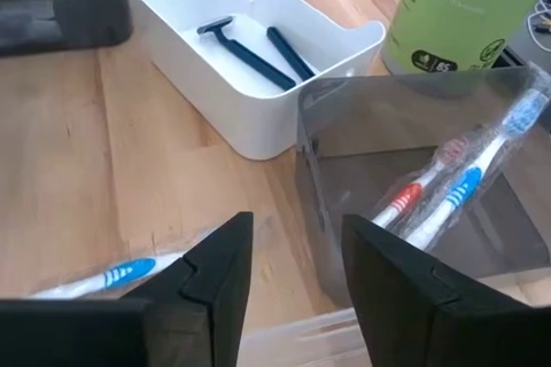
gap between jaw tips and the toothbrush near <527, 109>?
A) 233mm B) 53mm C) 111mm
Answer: A
